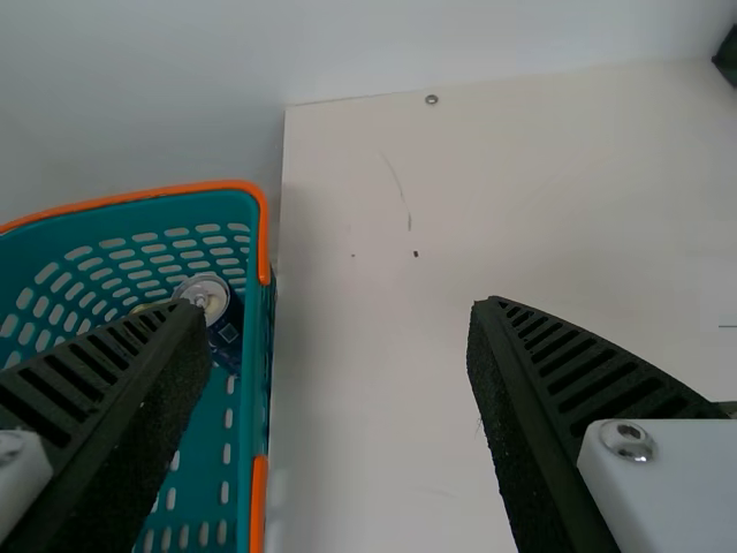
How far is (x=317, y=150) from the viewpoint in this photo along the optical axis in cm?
49.1

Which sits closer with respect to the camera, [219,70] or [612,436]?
[612,436]

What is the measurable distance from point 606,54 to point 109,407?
0.583 meters

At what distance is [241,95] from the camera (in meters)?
0.516

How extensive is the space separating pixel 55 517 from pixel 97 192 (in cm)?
67.7

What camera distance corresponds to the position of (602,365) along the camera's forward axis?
8.8 cm

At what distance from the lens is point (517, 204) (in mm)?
427

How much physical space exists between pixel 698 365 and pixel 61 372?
1.313 feet

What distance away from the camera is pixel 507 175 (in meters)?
0.446

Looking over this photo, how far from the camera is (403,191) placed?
0.449 metres

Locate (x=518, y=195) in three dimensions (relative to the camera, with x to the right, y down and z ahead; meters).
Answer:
(0.145, -0.071, 0.432)

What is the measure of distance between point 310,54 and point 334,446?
392 mm

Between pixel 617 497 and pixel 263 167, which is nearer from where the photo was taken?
pixel 617 497

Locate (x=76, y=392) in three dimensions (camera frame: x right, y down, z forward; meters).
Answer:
(-0.053, 0.022, 0.081)

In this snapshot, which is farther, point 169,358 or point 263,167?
point 263,167

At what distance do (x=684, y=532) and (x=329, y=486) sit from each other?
0.986ft

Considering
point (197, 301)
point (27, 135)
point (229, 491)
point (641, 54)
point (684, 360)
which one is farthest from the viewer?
point (27, 135)

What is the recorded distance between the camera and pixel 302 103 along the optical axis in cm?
53.0

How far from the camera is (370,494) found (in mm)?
315

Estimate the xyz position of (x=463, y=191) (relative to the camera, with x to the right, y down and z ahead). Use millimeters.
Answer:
(93, -76, 441)

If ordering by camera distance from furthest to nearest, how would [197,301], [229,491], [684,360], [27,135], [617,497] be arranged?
1. [27,135]
2. [229,491]
3. [197,301]
4. [684,360]
5. [617,497]

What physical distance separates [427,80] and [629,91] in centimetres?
22.0

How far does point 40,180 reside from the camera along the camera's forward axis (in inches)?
22.29
